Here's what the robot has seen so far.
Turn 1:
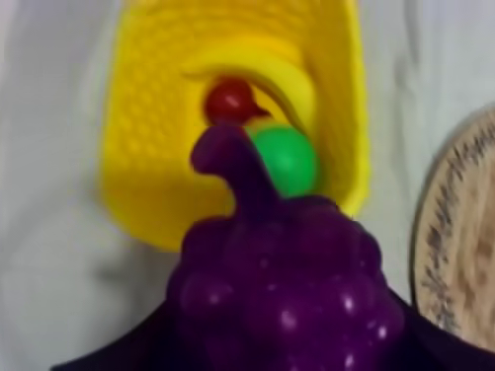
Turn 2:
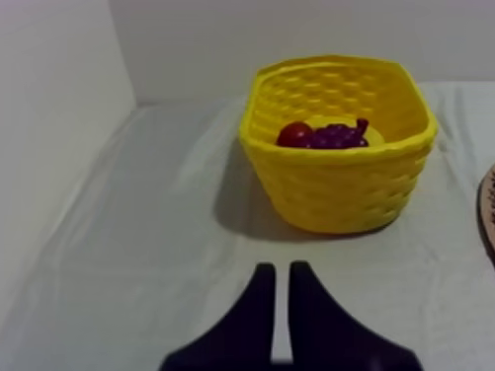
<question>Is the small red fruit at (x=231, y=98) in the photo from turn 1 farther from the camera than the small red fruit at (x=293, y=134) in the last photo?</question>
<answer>No</answer>
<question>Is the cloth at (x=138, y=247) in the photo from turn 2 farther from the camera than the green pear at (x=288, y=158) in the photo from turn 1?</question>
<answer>Yes</answer>
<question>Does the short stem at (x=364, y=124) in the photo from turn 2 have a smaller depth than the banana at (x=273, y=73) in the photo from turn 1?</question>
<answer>No</answer>
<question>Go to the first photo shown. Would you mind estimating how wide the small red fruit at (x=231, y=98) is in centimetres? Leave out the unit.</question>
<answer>5.3</answer>
